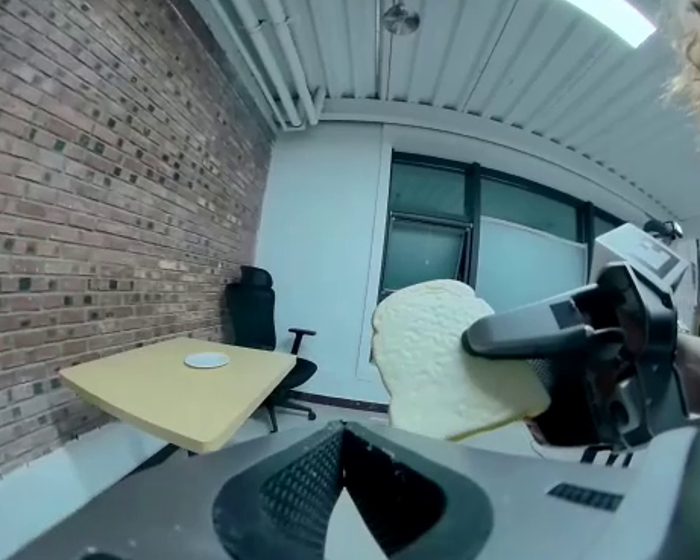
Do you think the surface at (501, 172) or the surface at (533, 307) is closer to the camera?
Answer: I'd say the surface at (533, 307).
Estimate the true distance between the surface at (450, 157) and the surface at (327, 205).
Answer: The distance is about 1.58 m.
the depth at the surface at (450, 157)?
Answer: 2.42 m.
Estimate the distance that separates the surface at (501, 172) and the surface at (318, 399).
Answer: They're about 3.33 m apart.
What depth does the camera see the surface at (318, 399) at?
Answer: Roughly 1.98 m.
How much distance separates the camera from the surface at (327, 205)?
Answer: Looks like 2.11 m.
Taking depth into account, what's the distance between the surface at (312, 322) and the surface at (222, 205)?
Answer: Close to 1.21 m.
